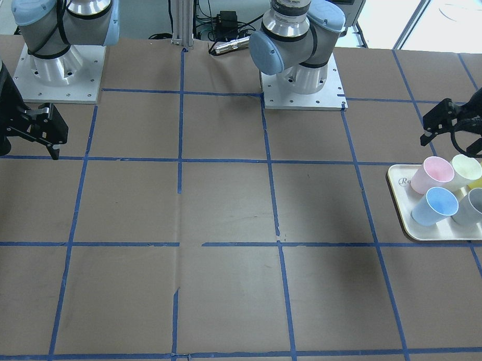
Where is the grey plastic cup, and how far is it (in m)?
(479, 206), 0.886 m
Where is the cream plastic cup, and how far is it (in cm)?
(466, 169), 93.7 cm
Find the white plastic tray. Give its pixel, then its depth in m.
(400, 177), 0.972 m
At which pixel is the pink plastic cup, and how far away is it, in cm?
(433, 172), 93.4 cm
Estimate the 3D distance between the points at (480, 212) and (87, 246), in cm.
92.6
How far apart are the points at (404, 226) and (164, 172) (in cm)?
62.0
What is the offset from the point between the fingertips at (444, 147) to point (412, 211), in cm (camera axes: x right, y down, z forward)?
6.6, 13.2, 22.1
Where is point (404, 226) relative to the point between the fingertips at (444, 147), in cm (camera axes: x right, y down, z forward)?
4.5, 17.1, 22.0
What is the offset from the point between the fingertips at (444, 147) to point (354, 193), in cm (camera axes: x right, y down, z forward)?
-6.3, 8.8, 26.3
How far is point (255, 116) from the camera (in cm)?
105.9
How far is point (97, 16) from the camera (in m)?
0.891
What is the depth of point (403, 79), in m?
1.161
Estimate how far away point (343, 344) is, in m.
0.759
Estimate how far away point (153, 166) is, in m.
0.953
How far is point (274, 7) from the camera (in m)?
0.838
